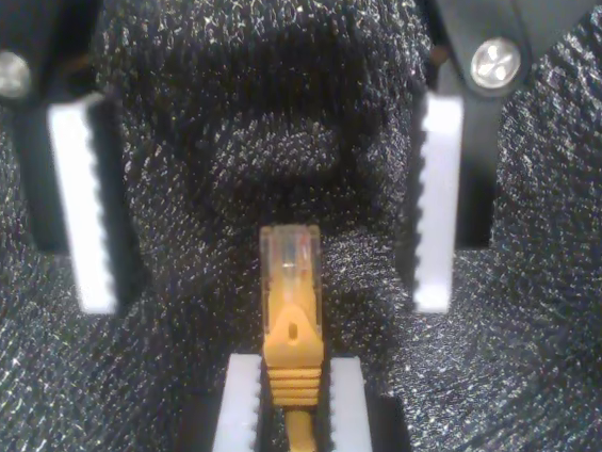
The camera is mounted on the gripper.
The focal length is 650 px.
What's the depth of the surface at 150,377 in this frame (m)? Looks like 0.394 metres.
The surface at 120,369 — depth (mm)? The depth is 397 millimetres.
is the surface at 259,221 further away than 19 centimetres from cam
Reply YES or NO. YES.
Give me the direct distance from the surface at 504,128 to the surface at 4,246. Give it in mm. About 319 millimetres.
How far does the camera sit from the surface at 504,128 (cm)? 39.6 centimetres.
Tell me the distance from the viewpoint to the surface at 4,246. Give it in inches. 16.2 inches from the camera.
